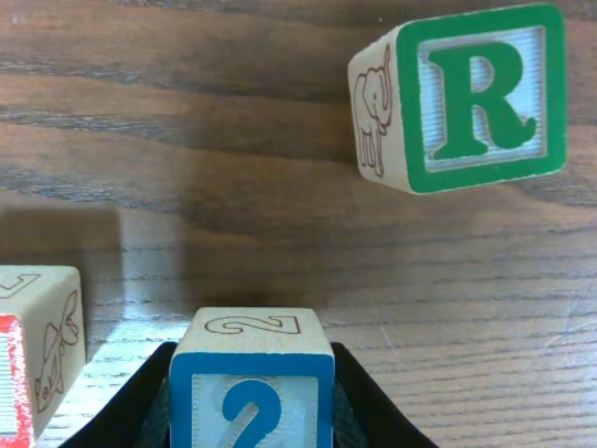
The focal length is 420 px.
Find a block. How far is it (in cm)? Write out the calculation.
Pixel: (458, 77)
Edges: (449, 17), (473, 184)
Size in pixels = √((473 − 449)² + (184 − 17)²) = 169 px
Actual size ≈ 2.9 cm
Depth = focal length × actual size ÷ size in pixels = 420 × 2.9 ÷ 169 = 7.2 cm
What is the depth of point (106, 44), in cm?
9.7
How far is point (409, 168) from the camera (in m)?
0.07
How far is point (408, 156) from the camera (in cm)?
7.3
